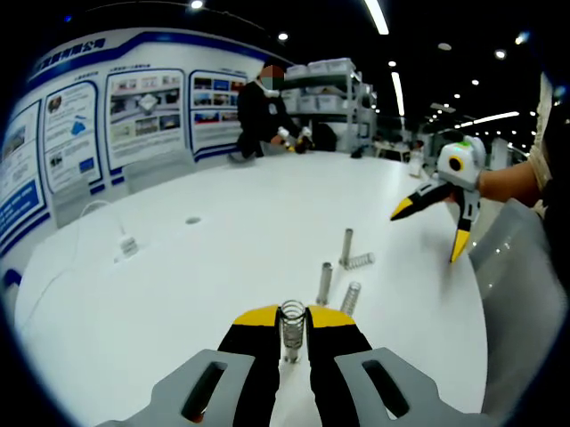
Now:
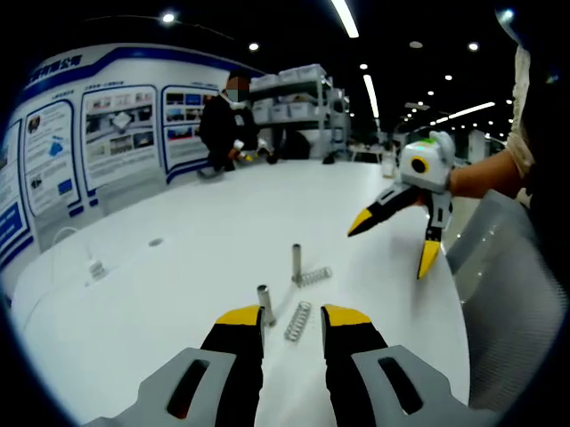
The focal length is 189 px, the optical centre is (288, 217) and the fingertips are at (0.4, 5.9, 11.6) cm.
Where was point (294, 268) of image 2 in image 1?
[343, 251]
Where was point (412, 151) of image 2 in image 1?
[450, 151]
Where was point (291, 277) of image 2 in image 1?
[339, 260]
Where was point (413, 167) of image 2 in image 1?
[450, 165]
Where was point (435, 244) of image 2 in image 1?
[466, 233]
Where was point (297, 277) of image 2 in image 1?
[345, 260]
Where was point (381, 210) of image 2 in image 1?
[420, 200]
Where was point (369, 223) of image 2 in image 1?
[409, 211]
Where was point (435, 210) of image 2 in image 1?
[466, 205]
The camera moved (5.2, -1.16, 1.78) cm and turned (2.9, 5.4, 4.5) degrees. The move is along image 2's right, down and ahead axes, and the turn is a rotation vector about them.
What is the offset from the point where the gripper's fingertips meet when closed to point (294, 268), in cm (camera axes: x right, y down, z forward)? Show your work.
In image 1: (343, 251)
Lens distortion: too large to triangulate
Depth ≈ 25.1 cm
Right of the camera = (x - centre x) · depth / focal length = (294 - 288) · 25.1 / 189 = 0.8 cm
Down from the camera = (y - centre y) · depth / focal length = (268 - 217) · 25.1 / 189 = 6.8 cm
From the fingertips = (right, down, depth) - fingertips = (0.8, 6.8, 25.1) - (0.4, 5.9, 11.6) = (0.4, 0.9, 13.5) cm
Between the fingers? no
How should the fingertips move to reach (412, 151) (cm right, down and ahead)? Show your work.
In image 1: (450, 151)
Lens distortion: too large to triangulate
Depth ≈ 20.8 cm
Right of the camera ≈ 17.2 cm
Down from the camera ≈ -9.1 cm
From the fingertips = (right, down, depth) - fingertips = (17.2, -9.1, 20.8) - (0.4, 5.9, 11.6) = (16.8, -15.0, 9.2) cm
Between the fingers? no
